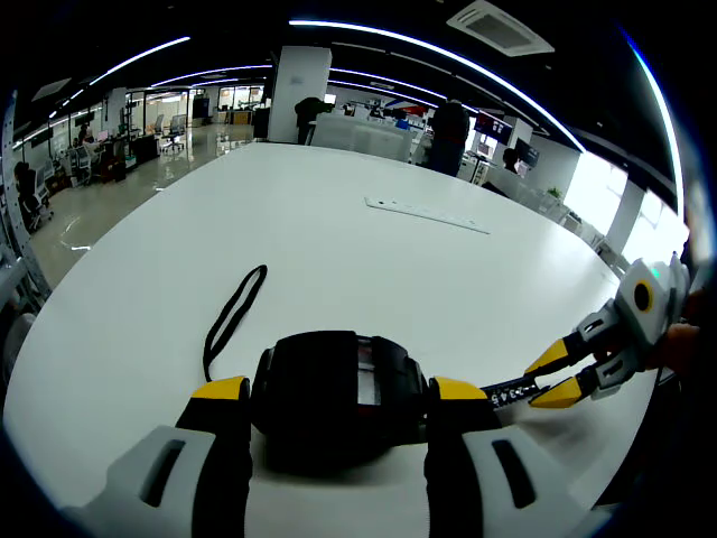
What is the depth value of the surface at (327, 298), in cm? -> 22.9 centimetres
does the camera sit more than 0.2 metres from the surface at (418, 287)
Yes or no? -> Yes
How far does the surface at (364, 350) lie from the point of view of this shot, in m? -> 0.092 metres
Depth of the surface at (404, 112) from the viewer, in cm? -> 471.8 centimetres
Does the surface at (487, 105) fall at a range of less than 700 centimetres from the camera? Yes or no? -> Yes
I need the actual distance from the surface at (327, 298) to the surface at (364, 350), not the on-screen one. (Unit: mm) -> 140 millimetres
